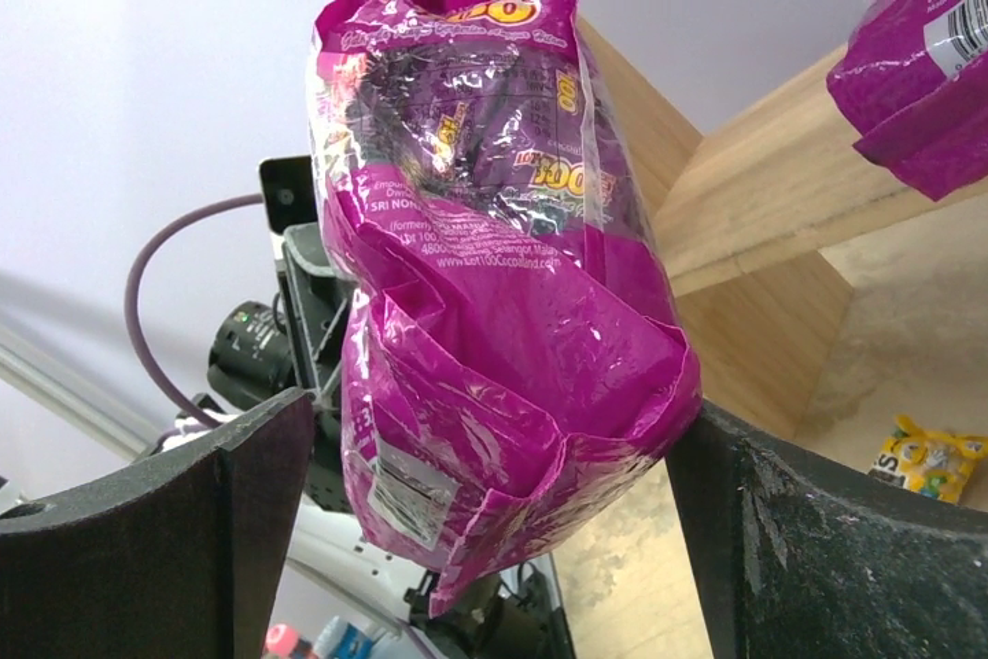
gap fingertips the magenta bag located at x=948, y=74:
179 mm
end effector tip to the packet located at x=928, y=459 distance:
351 mm
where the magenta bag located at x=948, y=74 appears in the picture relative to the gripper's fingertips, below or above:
above
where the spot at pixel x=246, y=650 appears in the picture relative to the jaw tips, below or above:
below
